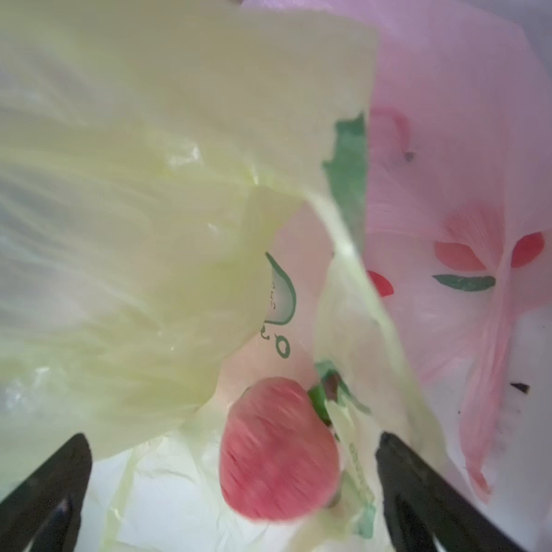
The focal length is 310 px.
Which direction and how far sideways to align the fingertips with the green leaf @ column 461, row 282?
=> Right: 15.4 cm
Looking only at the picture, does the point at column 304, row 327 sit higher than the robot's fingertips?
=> Yes
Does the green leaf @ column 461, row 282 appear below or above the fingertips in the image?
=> Above
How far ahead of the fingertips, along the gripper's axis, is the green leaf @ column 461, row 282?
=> Approx. 12.4 cm
